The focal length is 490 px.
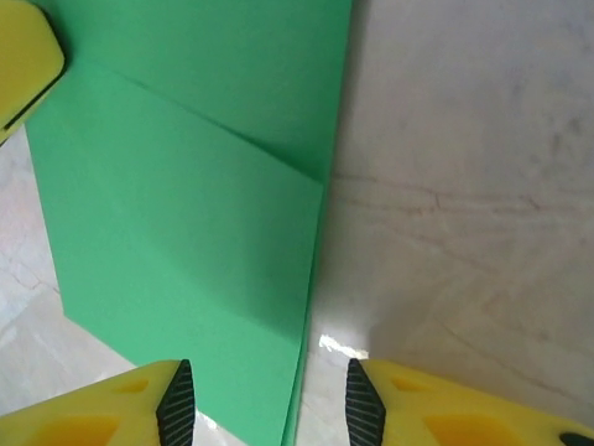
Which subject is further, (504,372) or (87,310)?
(87,310)

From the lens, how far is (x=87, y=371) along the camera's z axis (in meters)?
0.18

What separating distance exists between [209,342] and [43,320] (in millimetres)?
95

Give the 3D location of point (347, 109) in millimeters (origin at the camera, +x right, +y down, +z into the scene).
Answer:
(8, -17, 75)

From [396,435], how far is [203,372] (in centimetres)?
7.9

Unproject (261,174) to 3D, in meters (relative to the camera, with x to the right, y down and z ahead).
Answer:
(-0.007, -0.009, 0.090)

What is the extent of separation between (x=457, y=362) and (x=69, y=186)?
105 millimetres

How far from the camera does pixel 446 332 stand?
8.4 cm

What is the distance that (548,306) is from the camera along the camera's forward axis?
0.237ft

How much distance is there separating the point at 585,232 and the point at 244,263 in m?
0.06

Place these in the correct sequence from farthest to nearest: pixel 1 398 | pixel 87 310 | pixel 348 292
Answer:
pixel 1 398 > pixel 87 310 > pixel 348 292

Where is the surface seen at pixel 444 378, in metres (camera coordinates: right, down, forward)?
(0.026, 0.027, 0.088)

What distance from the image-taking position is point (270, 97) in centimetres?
8.1

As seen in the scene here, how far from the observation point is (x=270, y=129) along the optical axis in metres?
0.08

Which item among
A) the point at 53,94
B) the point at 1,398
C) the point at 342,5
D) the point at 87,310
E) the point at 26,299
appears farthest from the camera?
the point at 1,398

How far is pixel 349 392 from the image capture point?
0.300 ft

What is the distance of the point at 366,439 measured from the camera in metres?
0.08

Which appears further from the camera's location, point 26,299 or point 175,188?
point 26,299

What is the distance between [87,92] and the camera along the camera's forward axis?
0.11 m

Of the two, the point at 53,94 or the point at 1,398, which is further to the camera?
the point at 1,398

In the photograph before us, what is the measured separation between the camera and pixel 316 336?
10.2 cm

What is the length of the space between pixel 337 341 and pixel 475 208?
42 mm

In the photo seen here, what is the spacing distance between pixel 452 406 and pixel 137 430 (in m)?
0.04
